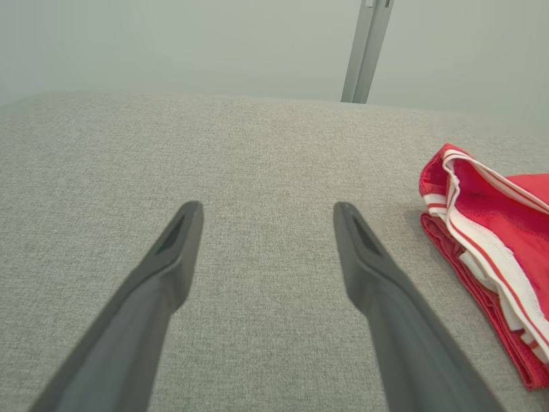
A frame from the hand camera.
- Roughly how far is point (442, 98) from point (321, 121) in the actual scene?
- Best guess: 58.1 cm.
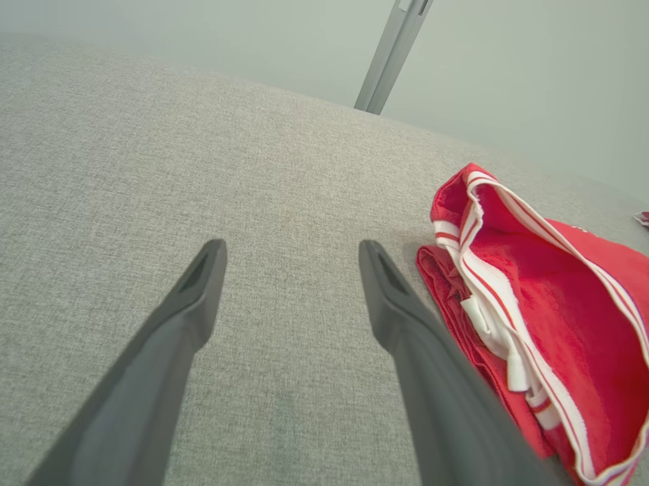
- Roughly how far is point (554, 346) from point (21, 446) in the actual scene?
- Best guess: 24.8 cm.
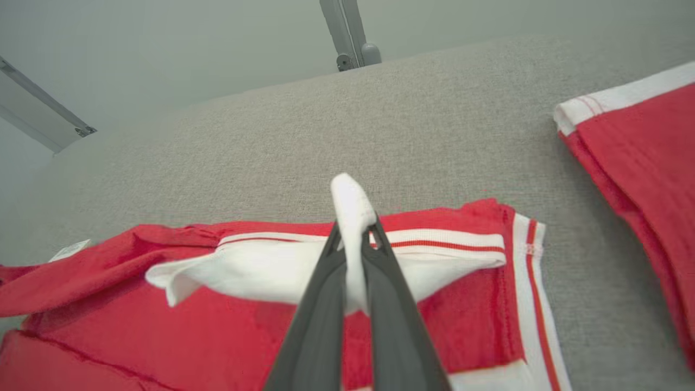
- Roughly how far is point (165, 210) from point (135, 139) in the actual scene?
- Best guess: 18.9 cm.
